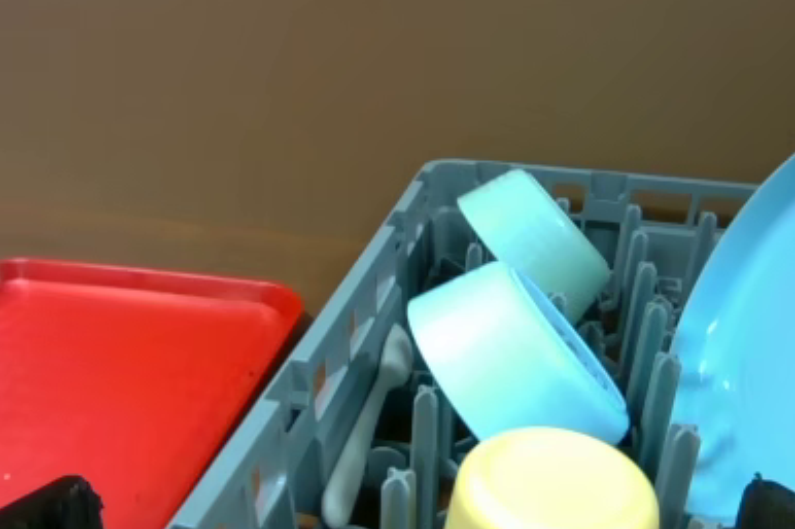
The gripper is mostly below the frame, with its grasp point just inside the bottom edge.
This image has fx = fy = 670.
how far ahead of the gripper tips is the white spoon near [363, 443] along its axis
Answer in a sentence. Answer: The approach depth from the fingertips to the white spoon near [363, 443] is about 0.201m.
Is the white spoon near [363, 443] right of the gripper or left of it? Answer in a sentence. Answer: The white spoon near [363, 443] lies to the gripper's left.
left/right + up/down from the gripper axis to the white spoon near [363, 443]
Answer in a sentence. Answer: The in-plane displacement from the gripper axis to the white spoon near [363, 443] amounts to 0.029m left and 0.153m down.
